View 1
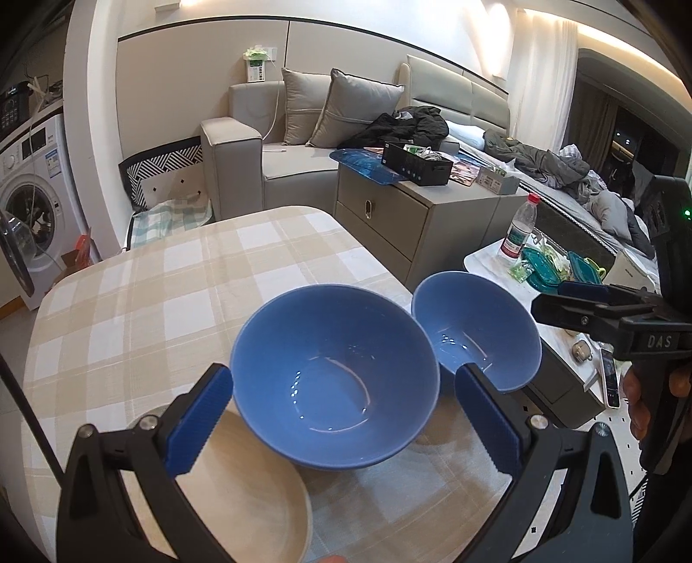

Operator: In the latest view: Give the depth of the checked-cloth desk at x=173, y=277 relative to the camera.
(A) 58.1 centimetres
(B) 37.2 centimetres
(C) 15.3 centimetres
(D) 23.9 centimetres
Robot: B
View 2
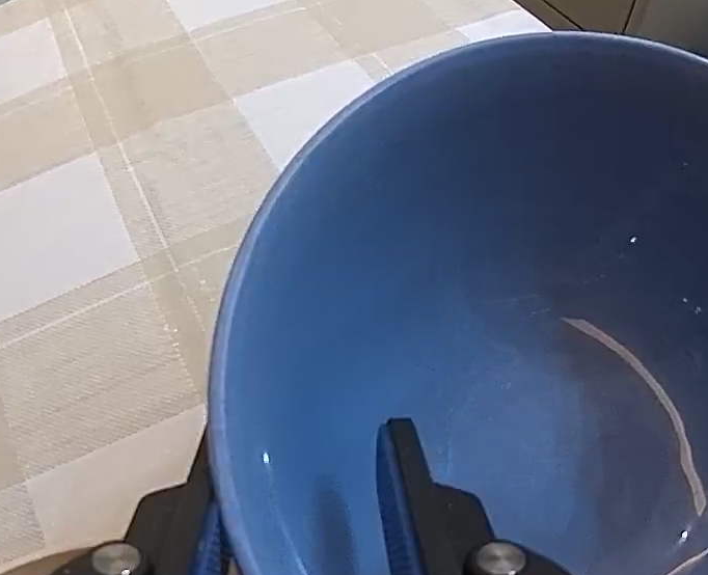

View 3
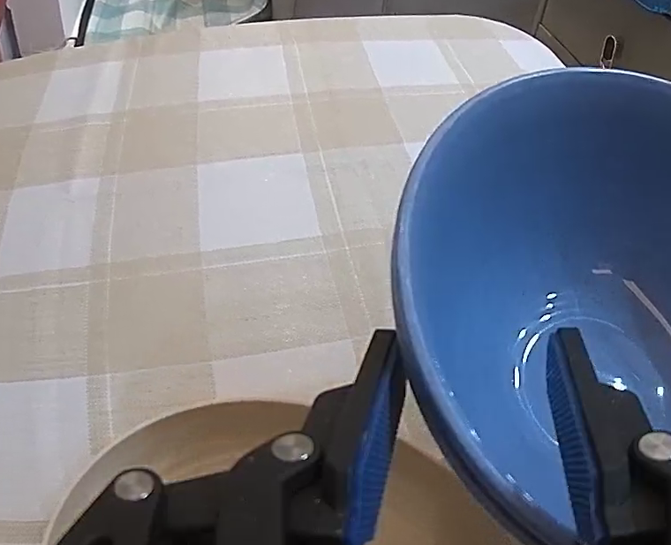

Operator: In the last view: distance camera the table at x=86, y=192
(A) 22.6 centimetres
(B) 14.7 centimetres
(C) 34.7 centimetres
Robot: C
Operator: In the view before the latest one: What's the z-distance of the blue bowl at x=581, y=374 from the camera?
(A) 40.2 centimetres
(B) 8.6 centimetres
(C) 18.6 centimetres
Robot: C
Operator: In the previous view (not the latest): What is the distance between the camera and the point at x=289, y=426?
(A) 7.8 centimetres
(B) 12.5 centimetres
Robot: B
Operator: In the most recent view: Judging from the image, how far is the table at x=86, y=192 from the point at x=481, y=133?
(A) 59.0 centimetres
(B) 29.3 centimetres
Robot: B
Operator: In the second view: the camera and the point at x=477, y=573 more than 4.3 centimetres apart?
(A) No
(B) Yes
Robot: B
